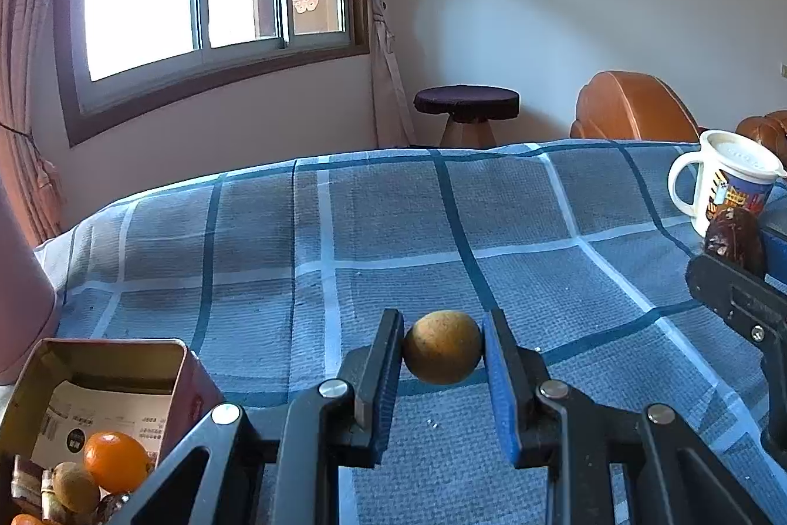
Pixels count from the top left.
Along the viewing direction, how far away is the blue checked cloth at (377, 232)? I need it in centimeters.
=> Looks like 28.5cm.
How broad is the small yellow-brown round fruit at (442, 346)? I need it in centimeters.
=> About 2.7cm.
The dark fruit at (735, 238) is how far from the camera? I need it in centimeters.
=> Close to 9.6cm.
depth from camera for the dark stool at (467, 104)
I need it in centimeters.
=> It's 191.1cm away.
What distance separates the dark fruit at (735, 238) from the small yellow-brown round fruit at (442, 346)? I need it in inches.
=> I get 4.3in.
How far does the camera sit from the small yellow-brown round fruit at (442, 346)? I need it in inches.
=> 4.2in.
